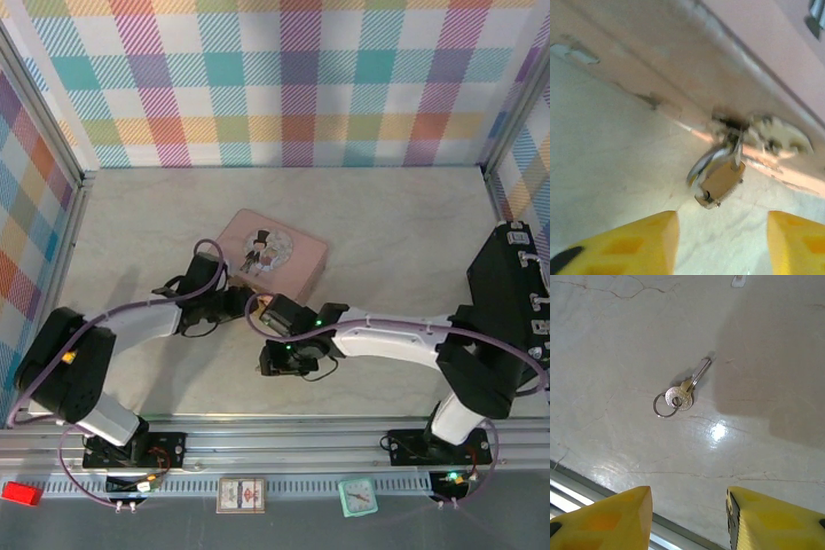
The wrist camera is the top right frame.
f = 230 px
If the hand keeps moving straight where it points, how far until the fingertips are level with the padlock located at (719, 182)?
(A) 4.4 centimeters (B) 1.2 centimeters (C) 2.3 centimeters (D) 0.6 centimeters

(C) 2.3 centimeters

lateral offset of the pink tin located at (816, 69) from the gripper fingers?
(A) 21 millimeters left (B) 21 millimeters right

(B) 21 millimeters right

